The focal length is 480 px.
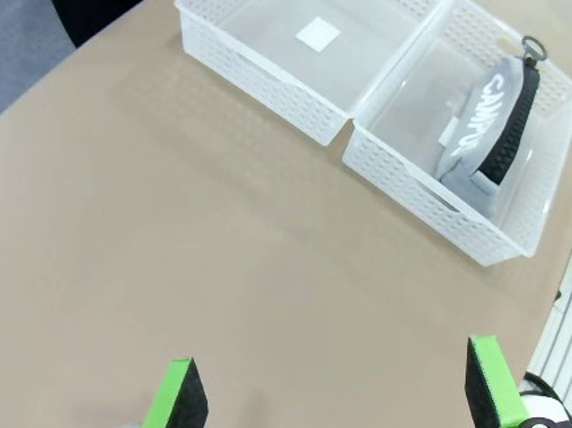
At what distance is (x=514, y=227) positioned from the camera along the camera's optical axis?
0.48 metres

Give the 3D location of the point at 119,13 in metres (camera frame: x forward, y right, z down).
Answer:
(0.678, -0.259, -0.312)

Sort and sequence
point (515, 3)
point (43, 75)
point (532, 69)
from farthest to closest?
point (43, 75), point (515, 3), point (532, 69)

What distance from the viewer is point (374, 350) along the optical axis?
428 millimetres

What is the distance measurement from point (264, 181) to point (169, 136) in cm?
10.5

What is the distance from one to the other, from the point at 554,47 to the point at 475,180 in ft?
1.40

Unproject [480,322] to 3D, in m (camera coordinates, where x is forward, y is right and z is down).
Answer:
(0.461, 0.200, 0.111)

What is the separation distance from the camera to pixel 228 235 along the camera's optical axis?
44.1 cm

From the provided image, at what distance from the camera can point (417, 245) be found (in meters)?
0.48

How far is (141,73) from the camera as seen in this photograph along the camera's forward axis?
19.34 inches

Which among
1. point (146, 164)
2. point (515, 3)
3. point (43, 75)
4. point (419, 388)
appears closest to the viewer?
point (419, 388)

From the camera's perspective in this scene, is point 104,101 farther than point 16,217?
Yes

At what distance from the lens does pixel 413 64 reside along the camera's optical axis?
1.831 feet

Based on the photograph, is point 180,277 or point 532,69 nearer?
point 180,277

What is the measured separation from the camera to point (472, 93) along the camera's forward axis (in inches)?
22.43

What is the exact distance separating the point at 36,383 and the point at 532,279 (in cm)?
51.5

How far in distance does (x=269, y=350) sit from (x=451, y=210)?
213mm

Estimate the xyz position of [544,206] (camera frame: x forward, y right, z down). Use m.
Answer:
(0.443, 0.263, -0.008)

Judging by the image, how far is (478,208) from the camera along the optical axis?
46.4 centimetres

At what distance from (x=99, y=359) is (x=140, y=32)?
1.177 ft

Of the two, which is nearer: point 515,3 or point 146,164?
point 146,164

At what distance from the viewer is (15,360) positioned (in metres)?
0.35

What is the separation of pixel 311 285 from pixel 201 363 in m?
0.12
